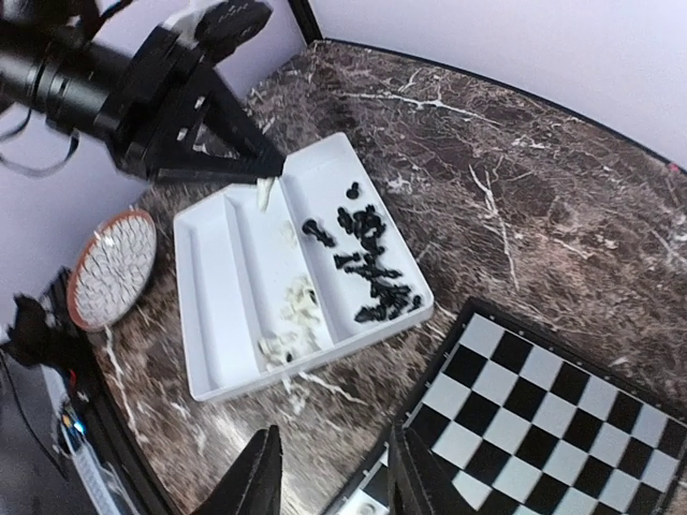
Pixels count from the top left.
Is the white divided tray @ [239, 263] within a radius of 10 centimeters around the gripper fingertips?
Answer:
no
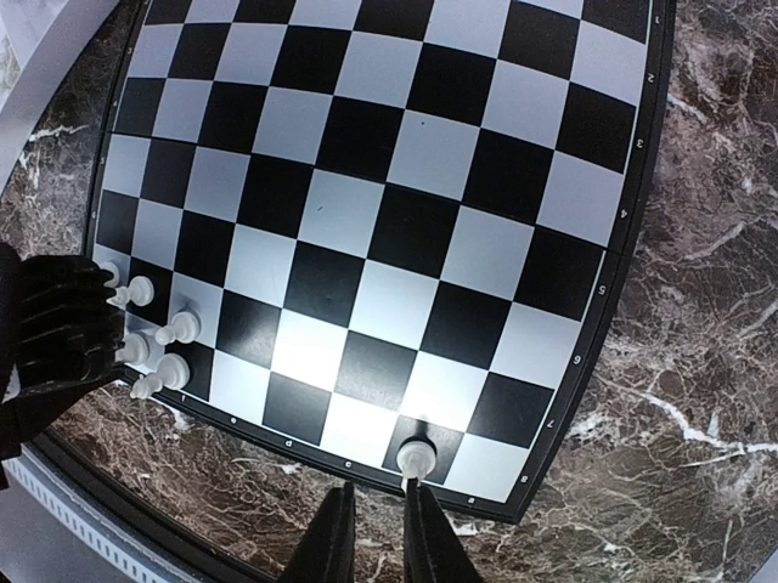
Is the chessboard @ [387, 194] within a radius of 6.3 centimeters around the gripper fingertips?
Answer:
no
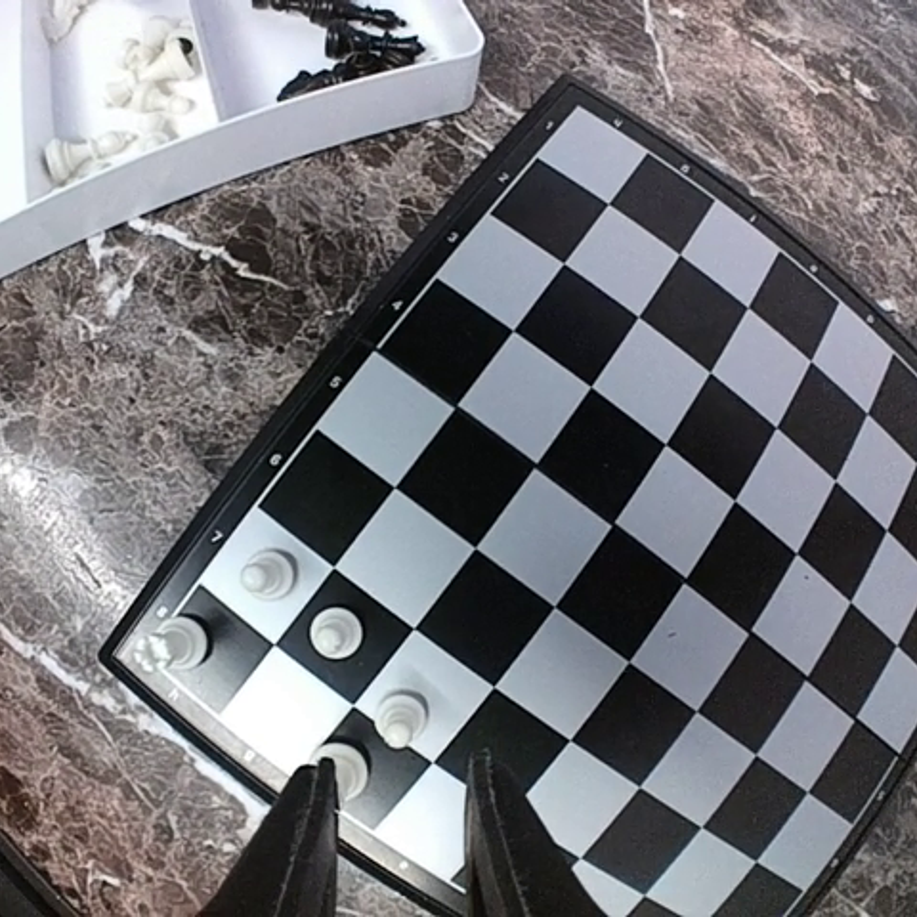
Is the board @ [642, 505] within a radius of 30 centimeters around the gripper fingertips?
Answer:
yes
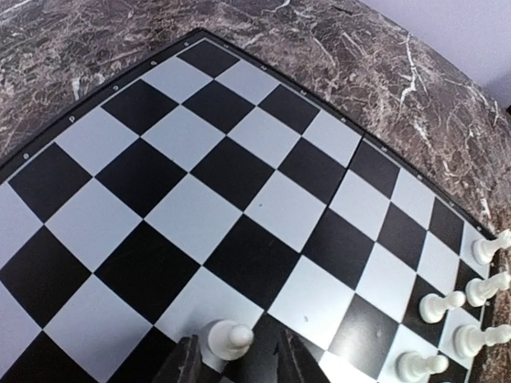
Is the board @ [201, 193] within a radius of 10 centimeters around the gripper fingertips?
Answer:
yes
